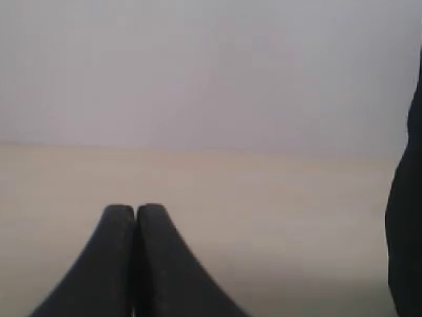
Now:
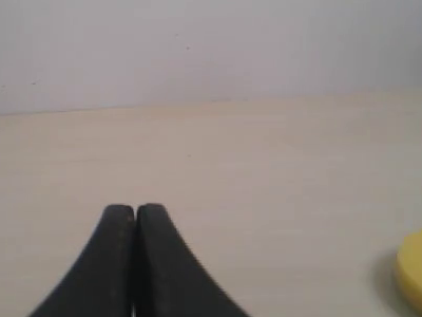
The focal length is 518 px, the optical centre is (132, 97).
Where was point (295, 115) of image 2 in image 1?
[305, 183]
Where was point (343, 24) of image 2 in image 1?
[358, 98]
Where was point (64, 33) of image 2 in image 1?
[85, 78]
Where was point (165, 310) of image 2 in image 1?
on the gripper
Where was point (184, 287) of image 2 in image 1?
on the gripper
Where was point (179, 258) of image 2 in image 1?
on the gripper
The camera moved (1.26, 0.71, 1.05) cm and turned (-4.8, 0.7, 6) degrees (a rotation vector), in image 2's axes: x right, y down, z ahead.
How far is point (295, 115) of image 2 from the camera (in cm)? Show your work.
Match in image 1: (305, 183)
Lens distortion: small
With the camera's turn undone = (305, 183) rotated by (4.8, -0.7, -6) degrees = (302, 121)
Disparity in x = 302 - 295 = 7 px, too small to triangulate
Estimated depth: about 68.9 cm
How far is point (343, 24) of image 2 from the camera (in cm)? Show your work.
Match in image 1: (358, 98)
Lens distortion: small
With the camera's turn undone = (358, 98) rotated by (4.8, -0.7, -6) degrees = (348, 31)
Disparity in y = 31 - 24 = 7 px, too small to triangulate
Estimated depth: about 69.9 cm
